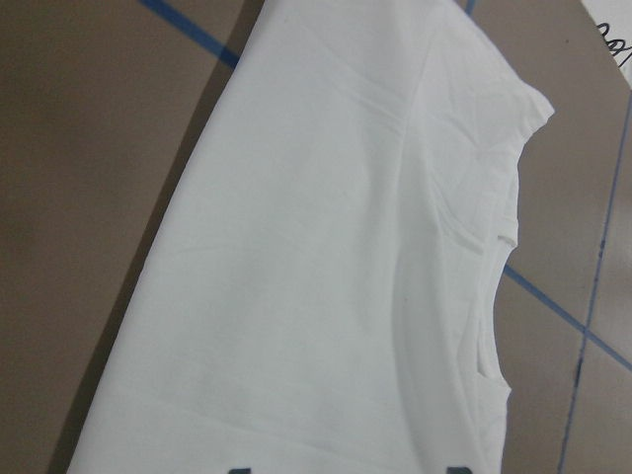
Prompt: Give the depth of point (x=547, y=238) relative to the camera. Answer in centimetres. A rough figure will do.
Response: 55

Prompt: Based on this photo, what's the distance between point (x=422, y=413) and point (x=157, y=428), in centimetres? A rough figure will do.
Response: 23

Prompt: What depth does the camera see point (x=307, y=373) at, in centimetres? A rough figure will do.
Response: 32

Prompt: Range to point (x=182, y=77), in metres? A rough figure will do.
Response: 0.27

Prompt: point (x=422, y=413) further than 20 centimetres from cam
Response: yes

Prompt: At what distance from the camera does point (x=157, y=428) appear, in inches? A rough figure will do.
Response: 10

